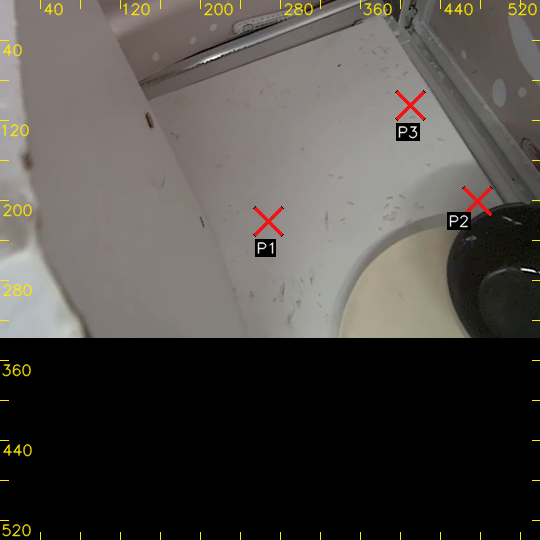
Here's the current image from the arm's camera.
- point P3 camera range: 48.0 centimeters
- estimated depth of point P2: 43.6 centimeters
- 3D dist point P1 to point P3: 17.9 centimeters
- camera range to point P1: 43.2 centimeters
